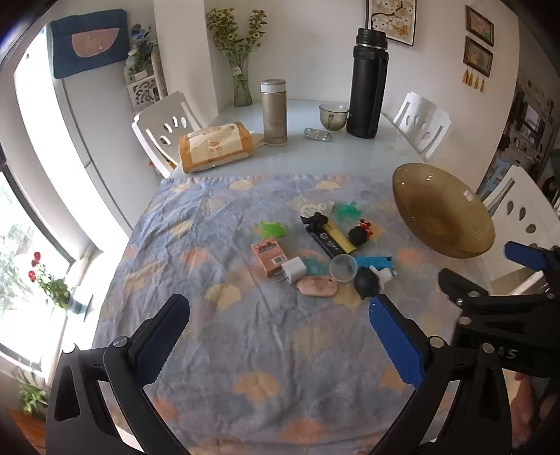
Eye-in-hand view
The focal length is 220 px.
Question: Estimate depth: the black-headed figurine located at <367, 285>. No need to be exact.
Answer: 28 centimeters.

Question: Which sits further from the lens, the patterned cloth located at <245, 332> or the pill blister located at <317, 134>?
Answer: The pill blister.

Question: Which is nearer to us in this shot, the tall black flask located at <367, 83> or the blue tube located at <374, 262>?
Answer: The blue tube.

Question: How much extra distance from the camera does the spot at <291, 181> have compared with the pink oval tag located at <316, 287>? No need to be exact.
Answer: 18 centimeters.

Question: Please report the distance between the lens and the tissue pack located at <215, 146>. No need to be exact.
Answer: 50 centimeters.

